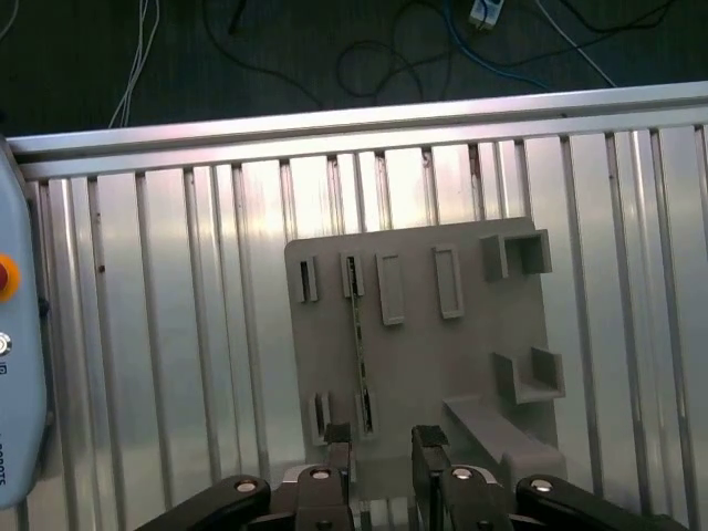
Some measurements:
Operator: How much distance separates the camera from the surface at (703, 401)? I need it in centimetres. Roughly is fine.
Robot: 37
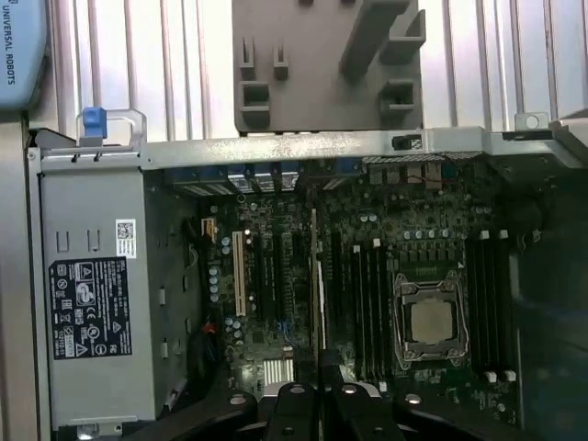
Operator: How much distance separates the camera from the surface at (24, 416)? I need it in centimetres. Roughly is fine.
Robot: 37
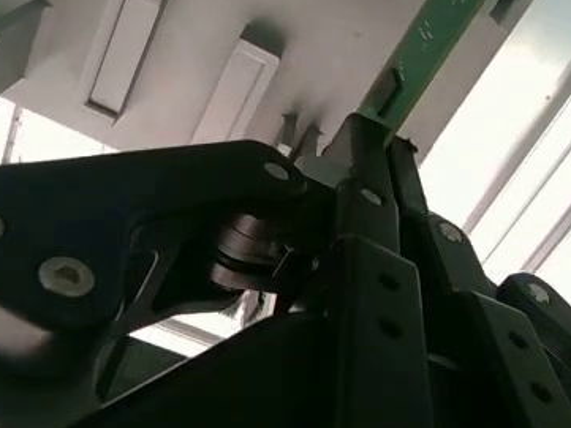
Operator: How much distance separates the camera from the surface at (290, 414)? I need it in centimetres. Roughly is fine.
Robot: 8
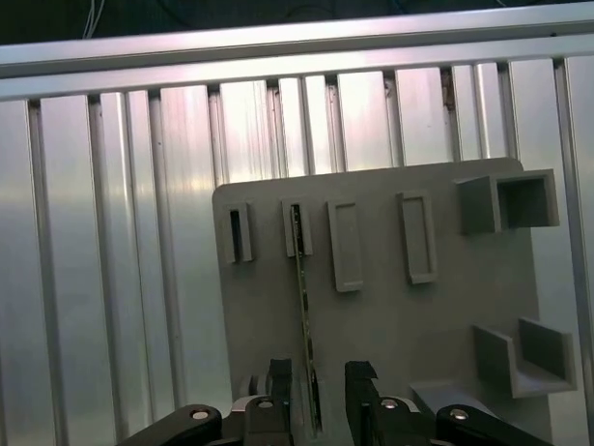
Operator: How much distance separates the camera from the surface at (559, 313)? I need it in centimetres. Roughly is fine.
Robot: 26
